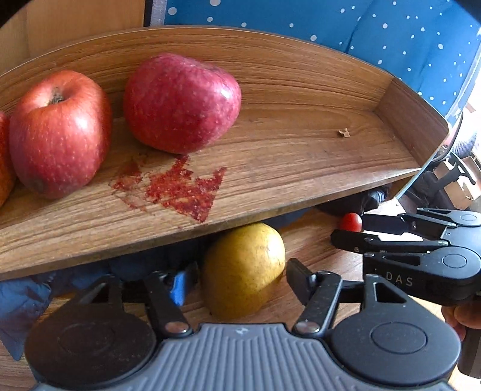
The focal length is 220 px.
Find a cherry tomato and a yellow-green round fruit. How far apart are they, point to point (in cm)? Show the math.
Cherry tomato: at (351, 222), depth ≈ 20.0 cm
Yellow-green round fruit: at (243, 268), depth ≈ 12.2 cm
Offset in the image plane ≈ 10.8 cm
Depth offset = 20.0 − 12.2 = 7.8 cm
Straight-line distance = √(offset in the image plane² + depth offset²) = √(10.8² + 7.8²) = 13.3 cm
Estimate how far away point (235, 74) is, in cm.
15.0
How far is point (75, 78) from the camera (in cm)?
7.7
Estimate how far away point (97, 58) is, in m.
0.094
